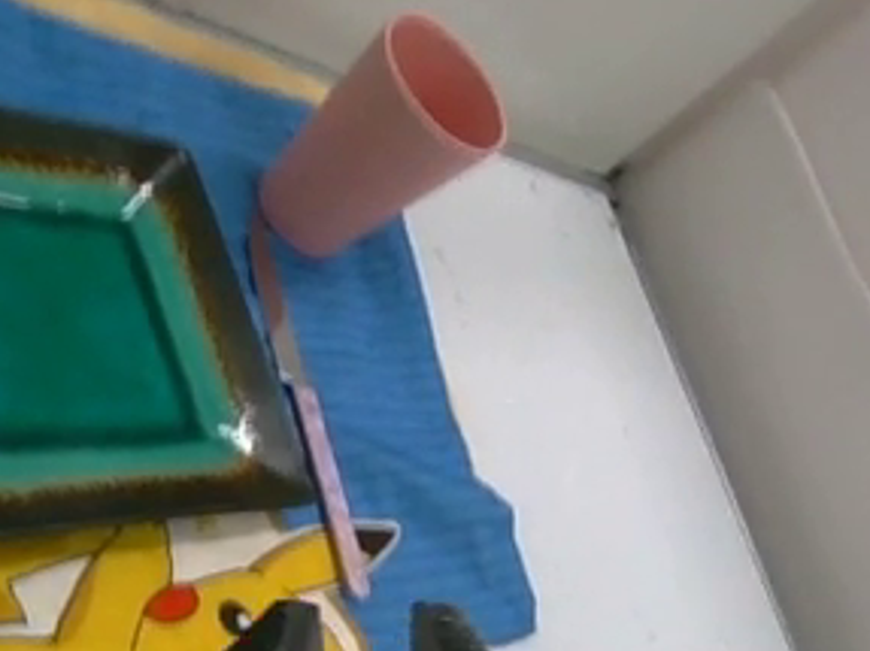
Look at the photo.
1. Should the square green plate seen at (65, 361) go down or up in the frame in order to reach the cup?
Up.
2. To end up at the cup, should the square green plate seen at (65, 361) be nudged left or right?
Right.
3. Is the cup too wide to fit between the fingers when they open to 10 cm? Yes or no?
No.
